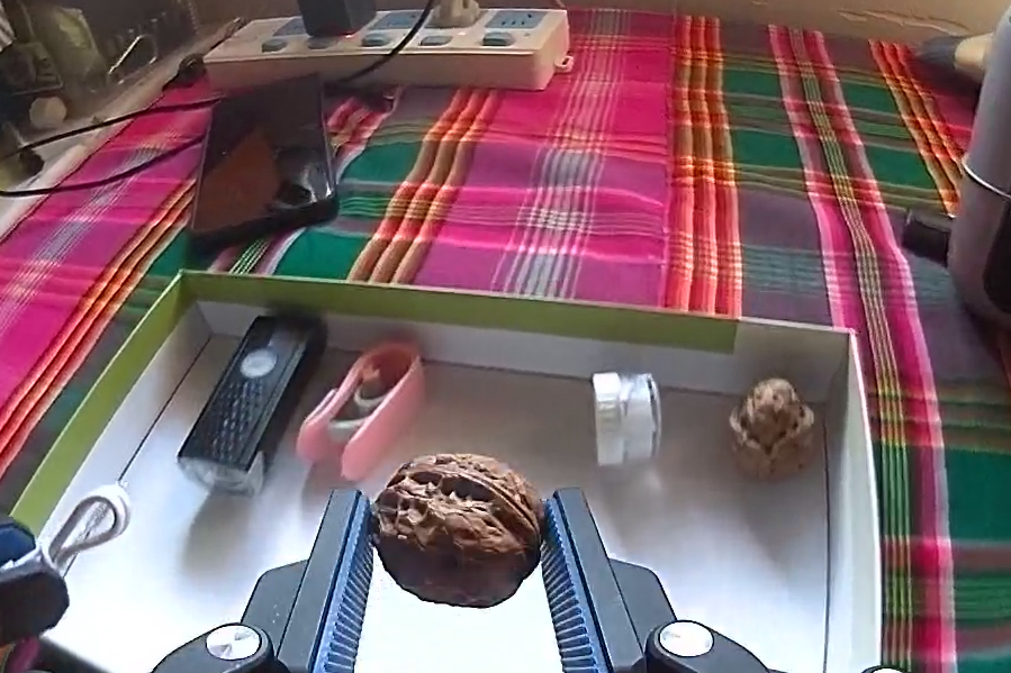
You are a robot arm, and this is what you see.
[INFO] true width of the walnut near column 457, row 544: 2.7 cm
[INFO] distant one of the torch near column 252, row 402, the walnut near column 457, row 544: the torch
